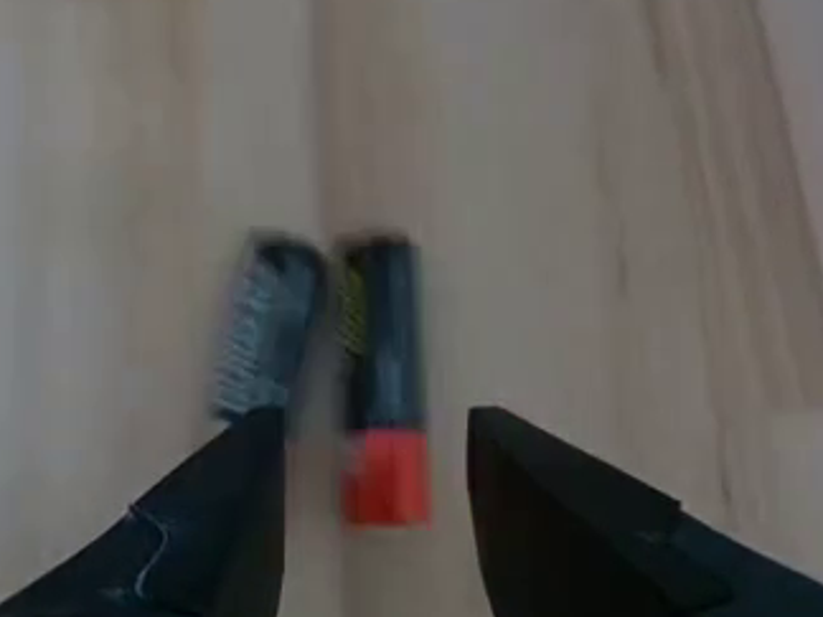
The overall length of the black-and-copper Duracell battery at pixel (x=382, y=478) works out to 4.8 cm.
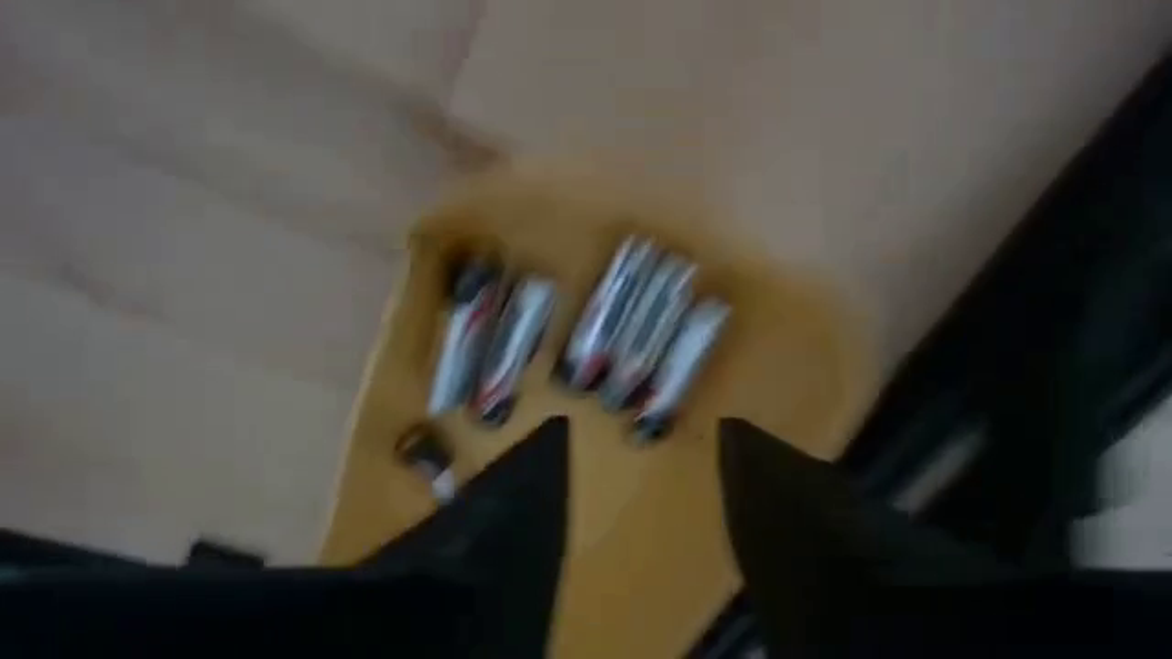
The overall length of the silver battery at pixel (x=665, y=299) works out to 5.4 cm.
